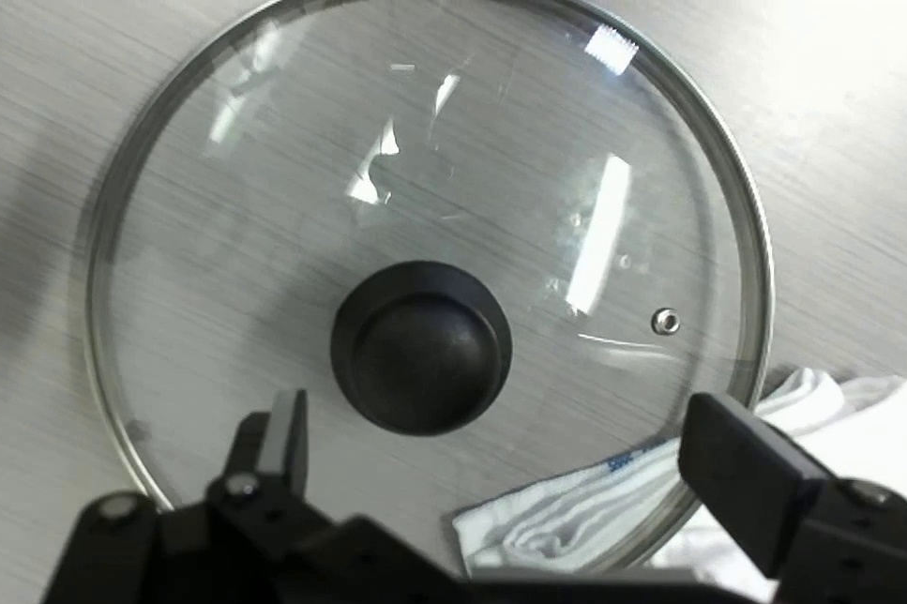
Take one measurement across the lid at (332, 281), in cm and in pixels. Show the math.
Actual size ≈ 25.4 cm
Edge pixels: (88, 281), (770, 281)
Size in the image = 770 − 88 = 682 px
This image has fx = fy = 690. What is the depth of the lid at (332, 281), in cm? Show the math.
Depth = focal length × actual size / size in the image = 690 × 25.4 / 682 = 25.7 cm
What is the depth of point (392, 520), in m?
0.28
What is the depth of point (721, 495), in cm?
14.5
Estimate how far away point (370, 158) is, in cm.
24.7
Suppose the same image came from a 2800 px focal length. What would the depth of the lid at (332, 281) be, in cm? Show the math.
Depth = focal length × actual size / size in the image = 2800 × 25.4 / 682 = 104.3 cm
